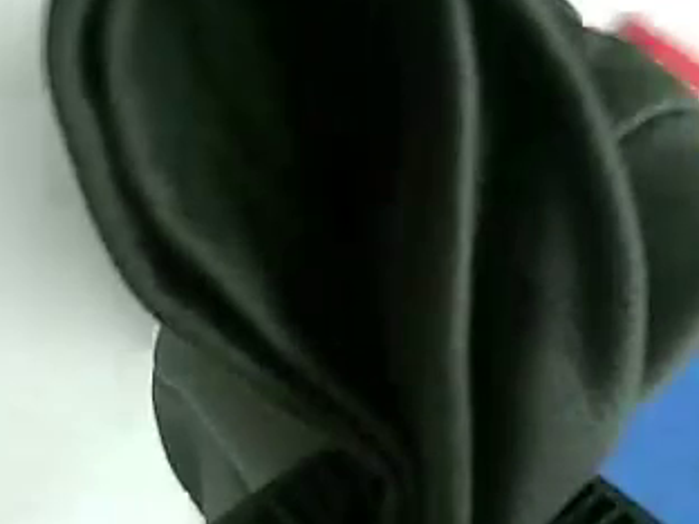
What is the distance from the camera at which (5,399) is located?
28.4 cm

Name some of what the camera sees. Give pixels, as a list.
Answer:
- black shirt (319, 160)

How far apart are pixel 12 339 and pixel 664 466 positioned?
176mm

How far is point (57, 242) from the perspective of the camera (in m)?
0.288

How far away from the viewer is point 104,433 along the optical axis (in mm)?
287

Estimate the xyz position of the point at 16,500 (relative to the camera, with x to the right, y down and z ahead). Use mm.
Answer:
(-87, 64, 282)

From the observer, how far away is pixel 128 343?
0.950ft

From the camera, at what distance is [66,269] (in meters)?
0.288

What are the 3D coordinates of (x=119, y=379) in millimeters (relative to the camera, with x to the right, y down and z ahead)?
(-62, 33, 289)

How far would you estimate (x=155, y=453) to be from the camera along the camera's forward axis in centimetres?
28.9

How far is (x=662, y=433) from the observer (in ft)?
0.823

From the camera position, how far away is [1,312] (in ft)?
0.935
